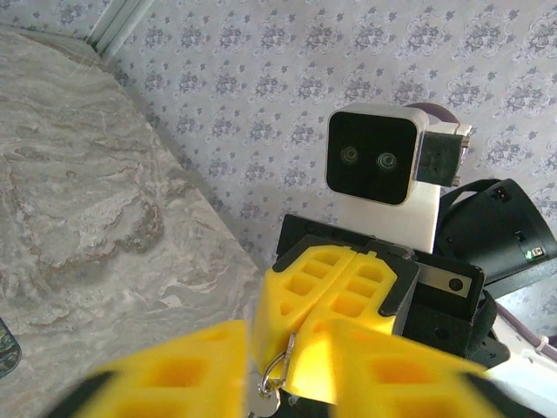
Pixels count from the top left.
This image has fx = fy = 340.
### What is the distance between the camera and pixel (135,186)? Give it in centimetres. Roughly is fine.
57 centimetres.

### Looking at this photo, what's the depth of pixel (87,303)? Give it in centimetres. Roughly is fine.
41 centimetres.

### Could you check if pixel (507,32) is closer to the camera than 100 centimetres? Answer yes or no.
Yes.

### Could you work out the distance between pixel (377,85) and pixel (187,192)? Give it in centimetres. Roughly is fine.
40 centimetres.

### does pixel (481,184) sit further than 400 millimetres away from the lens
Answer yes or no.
No.

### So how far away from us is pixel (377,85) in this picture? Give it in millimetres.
598 millimetres.

